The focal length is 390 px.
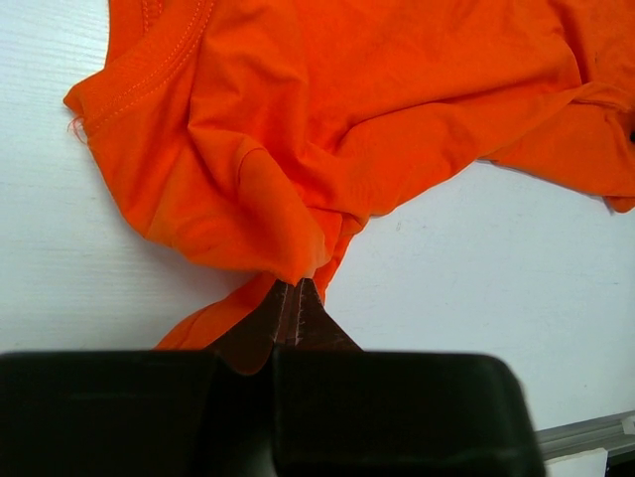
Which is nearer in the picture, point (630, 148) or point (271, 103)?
point (271, 103)

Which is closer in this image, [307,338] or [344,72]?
[307,338]

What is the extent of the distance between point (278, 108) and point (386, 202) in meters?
0.100

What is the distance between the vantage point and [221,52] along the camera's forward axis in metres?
0.217

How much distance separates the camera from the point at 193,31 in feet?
0.716

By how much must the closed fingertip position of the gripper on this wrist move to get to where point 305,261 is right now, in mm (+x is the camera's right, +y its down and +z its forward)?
(3, -6, 59)

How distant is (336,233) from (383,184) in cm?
5.0

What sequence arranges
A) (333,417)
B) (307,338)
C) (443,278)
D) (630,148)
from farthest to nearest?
(630,148)
(443,278)
(307,338)
(333,417)

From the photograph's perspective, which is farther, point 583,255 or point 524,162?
point 583,255

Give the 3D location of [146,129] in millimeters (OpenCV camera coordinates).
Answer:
(-91, -62, 215)

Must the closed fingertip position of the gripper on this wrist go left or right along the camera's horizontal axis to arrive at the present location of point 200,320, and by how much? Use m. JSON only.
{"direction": "left", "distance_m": 0.063}

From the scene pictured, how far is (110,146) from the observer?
0.211 meters

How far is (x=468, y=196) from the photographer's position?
0.333m

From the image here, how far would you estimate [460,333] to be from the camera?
1.137 ft

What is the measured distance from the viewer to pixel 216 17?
0.216m

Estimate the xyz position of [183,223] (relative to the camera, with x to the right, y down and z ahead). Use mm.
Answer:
(-70, -11, 214)

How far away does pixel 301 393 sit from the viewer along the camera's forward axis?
1.27 inches

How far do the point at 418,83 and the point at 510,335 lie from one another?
0.822 ft

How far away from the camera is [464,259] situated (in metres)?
0.339

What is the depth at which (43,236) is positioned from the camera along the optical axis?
0.217m

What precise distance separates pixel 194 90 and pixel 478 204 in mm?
249

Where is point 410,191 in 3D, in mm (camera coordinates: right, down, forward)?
(75, -38, 293)

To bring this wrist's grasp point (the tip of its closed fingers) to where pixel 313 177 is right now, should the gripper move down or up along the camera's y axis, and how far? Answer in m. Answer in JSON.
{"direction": "up", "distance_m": 0.058}

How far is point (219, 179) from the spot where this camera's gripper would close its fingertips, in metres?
0.101

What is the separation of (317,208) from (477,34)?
200 millimetres

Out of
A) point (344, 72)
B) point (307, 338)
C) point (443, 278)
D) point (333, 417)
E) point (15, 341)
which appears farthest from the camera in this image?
point (443, 278)

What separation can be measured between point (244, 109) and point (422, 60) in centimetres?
14.8
